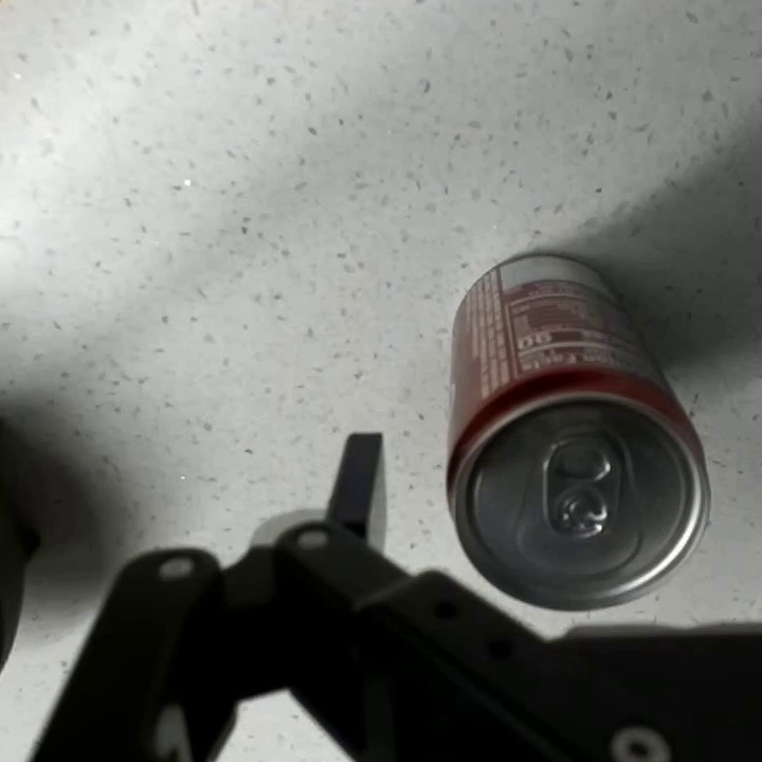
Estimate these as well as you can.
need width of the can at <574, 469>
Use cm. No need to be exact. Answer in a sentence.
The breadth of the can at <574, 469> is about 5cm.
